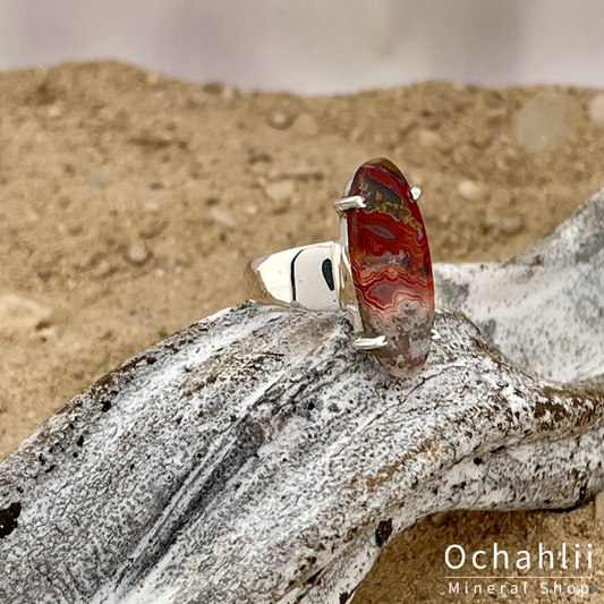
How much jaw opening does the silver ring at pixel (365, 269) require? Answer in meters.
It measures about 0.024 m.
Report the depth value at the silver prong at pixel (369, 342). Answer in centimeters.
About 13.9 cm from the camera.
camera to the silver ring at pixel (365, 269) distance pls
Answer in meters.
Approximately 0.138 m.
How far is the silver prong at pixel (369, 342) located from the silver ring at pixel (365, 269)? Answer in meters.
About 0.010 m.
